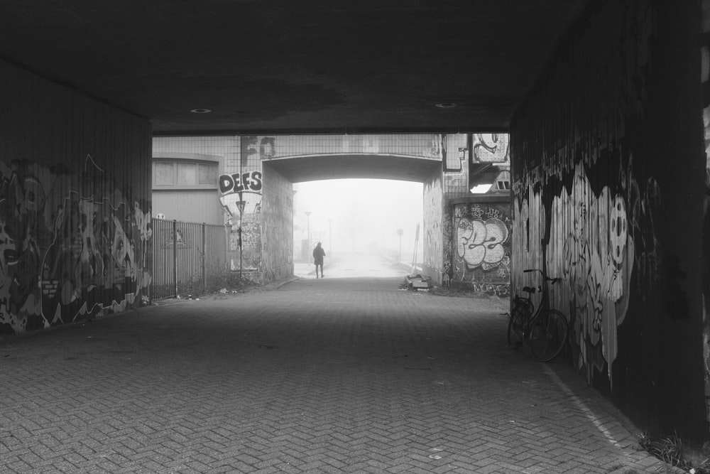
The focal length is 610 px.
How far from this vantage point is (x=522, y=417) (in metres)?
5.49

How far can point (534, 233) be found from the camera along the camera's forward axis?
10062 millimetres

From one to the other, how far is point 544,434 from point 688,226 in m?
2.00

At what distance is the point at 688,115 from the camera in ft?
13.9

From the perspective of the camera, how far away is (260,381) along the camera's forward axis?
22.2 feet

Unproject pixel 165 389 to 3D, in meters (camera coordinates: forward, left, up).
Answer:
(6.30, 1.95, -1.57)

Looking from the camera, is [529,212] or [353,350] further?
[529,212]

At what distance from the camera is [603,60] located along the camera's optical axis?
6324 mm

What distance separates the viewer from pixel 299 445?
181 inches

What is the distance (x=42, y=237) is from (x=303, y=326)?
4.75 meters

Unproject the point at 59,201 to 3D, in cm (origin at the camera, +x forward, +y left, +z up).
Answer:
(1091, 526, 63)

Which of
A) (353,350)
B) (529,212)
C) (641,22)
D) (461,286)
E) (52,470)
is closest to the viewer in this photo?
(52,470)

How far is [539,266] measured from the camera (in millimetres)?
9602

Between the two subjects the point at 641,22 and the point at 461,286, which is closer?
the point at 641,22

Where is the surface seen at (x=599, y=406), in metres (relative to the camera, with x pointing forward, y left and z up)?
(5.86, -2.34, -1.62)

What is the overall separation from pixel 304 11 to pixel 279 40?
115cm

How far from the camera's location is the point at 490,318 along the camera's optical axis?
13.0 meters

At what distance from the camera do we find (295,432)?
493 cm

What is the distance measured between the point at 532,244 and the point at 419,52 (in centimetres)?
370

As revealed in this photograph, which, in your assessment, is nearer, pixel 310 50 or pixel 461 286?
pixel 310 50

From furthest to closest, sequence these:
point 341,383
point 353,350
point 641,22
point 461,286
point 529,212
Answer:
point 461,286, point 529,212, point 353,350, point 341,383, point 641,22

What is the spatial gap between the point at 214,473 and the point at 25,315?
7.40m

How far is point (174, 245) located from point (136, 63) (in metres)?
8.23
